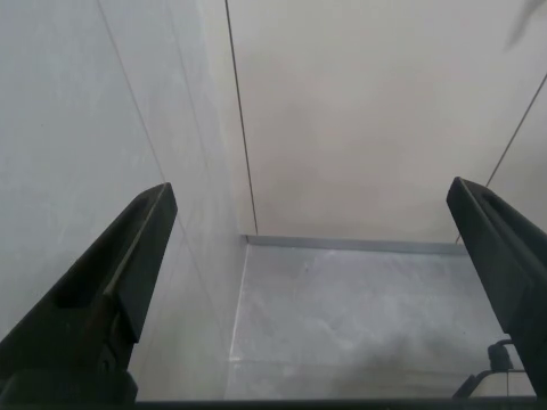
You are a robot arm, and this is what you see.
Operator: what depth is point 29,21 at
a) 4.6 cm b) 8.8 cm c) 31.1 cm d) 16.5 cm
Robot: d
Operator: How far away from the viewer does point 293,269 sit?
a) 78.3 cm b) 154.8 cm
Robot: a
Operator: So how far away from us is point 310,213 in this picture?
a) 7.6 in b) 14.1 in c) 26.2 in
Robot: c
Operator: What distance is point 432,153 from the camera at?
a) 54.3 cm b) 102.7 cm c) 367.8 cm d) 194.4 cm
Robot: a
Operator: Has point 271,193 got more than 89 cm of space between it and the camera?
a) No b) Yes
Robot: a
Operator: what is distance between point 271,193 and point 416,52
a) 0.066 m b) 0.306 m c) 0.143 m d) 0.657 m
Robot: b
